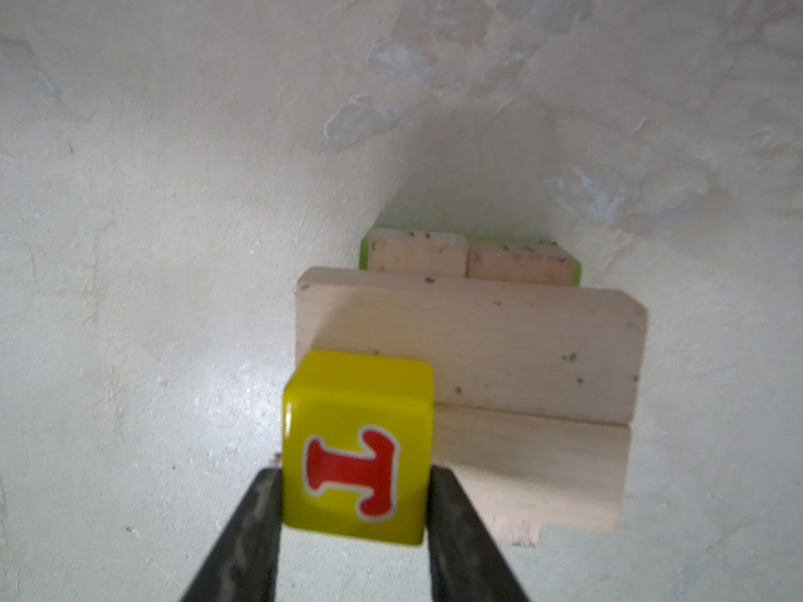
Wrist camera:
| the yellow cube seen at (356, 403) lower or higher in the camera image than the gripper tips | higher |
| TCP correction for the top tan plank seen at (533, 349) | right by 39 millimetres, up by 23 millimetres |
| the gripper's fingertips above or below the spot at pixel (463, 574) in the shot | above |
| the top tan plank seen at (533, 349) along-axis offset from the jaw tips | 16 millimetres |
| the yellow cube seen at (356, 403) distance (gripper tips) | 21 millimetres |
